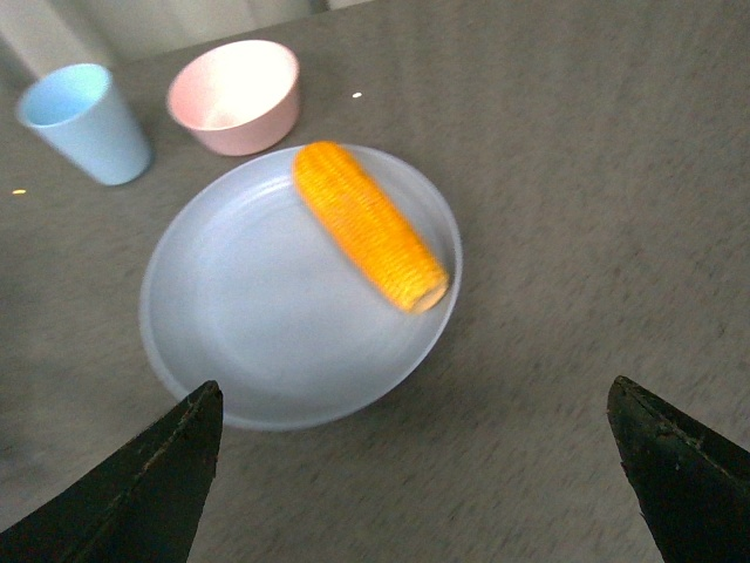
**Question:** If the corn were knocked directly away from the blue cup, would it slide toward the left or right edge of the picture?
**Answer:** right

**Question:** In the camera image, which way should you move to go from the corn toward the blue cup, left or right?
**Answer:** left

